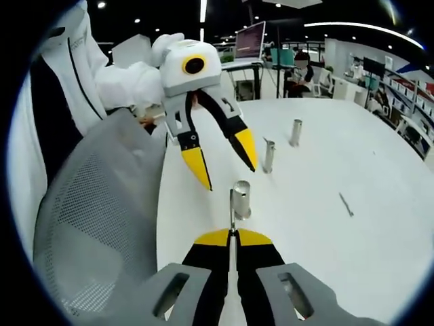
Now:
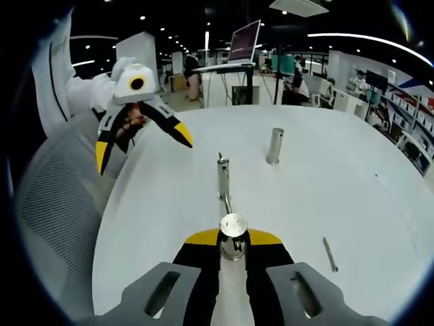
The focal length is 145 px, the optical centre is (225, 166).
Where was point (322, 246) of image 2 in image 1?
[340, 200]
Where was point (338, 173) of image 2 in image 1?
[343, 152]
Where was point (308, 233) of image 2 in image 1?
[329, 192]
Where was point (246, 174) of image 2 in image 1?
[278, 155]
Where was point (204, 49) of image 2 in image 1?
hidden
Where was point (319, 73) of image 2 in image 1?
[317, 62]
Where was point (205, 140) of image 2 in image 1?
hidden
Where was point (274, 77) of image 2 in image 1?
[274, 68]
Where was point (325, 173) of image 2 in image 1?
[334, 152]
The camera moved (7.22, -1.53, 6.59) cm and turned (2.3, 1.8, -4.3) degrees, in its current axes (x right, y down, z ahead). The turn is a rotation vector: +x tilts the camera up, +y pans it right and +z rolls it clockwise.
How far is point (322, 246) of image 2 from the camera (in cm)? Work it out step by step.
In image 1: (340, 200)
Lens distortion: too large to triangulate
Depth by eye ~ 12.7 cm
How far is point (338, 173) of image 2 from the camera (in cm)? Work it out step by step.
In image 1: (343, 152)
Lens distortion: too large to triangulate
Depth by eye ~ 22.4 cm
